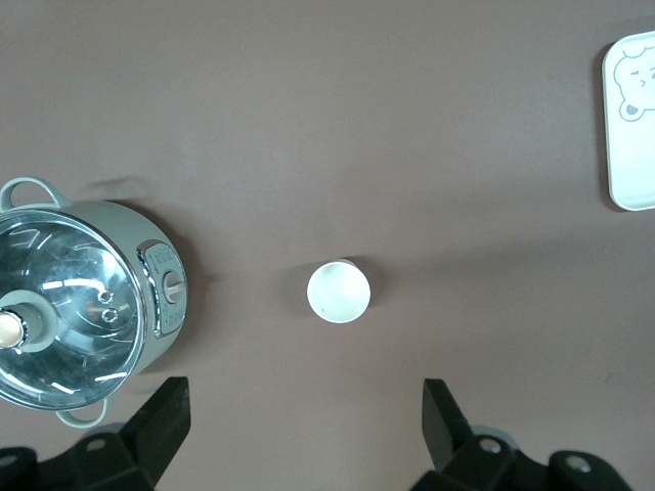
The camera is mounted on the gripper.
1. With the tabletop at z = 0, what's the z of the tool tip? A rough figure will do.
The tips are 40 cm up.
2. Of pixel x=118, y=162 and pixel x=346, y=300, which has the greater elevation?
It's pixel x=346, y=300.
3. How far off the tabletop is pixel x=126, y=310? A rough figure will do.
Its height is 9 cm.
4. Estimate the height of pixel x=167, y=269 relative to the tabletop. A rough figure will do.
Its height is 8 cm.
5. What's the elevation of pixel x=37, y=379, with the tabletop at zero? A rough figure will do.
Its height is 12 cm.
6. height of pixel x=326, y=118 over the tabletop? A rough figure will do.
Its height is 0 cm.
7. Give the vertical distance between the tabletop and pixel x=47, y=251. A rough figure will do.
Its height is 7 cm.
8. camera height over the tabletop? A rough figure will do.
It's 56 cm up.
